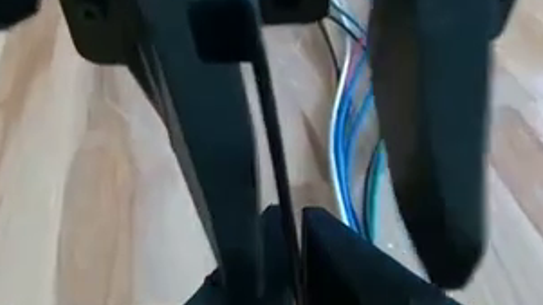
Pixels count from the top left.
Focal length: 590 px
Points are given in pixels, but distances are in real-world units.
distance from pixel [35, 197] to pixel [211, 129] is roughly 192 mm
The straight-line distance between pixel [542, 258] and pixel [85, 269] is 164 mm.
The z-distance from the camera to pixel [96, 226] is 225 mm.
